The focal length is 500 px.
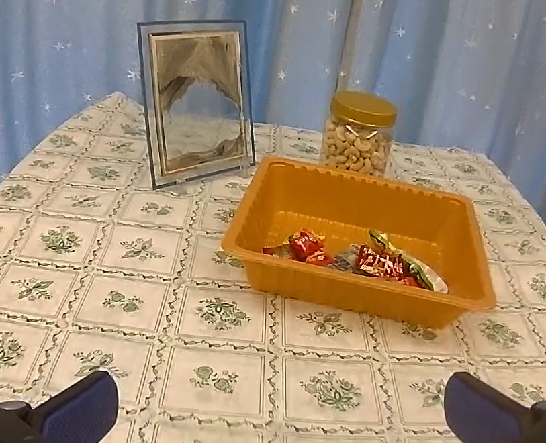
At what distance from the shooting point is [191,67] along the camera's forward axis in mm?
649

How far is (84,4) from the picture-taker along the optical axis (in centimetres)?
85.7

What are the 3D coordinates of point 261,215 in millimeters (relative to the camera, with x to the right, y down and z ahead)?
(-13, -8, 584)

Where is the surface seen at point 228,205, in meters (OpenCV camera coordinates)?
(-0.059, -0.022, 0.663)

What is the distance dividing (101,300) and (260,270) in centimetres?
16.4

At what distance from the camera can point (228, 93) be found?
27.52 inches

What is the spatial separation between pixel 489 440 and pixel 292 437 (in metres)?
0.30

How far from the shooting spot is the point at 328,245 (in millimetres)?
606

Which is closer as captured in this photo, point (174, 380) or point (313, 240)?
point (174, 380)

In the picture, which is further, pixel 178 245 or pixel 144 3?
pixel 144 3

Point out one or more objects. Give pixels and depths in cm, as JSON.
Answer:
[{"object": "orange plastic tray", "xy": [457, 239], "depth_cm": 58.4}, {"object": "gold lid", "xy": [365, 107], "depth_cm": 66.6}, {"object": "floral checked cloth", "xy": [134, 300], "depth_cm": 48.6}]

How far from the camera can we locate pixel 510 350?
481 mm

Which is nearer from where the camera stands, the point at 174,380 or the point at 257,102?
the point at 174,380

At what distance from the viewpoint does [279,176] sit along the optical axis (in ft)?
2.09

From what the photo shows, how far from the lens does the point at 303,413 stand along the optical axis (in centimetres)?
39.3

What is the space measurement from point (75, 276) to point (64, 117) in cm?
59.9

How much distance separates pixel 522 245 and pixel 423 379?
0.34 metres

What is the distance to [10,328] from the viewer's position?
42.7cm
